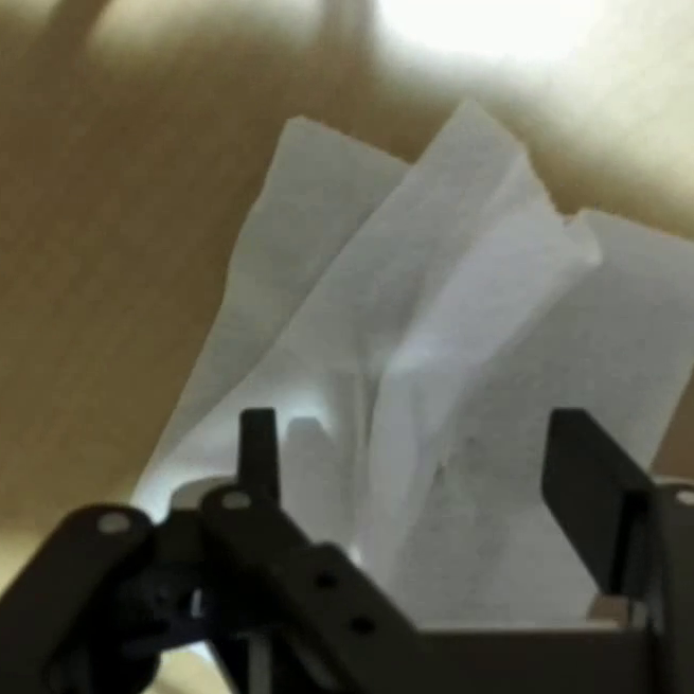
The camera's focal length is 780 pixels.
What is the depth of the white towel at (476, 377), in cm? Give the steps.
Physical size ≈ 11.7 cm
Edge pixels: (231, 276), (656, 452)
Size in pixels = √((656 − 231)² + (452 − 276)²) = 460 px
Depth = focal length × physical size ÷ size in pixels = 780 × 11.7 ÷ 460 = 19.8 cm
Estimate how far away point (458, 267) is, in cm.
19.3
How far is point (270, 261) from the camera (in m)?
0.204
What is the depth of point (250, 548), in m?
0.110
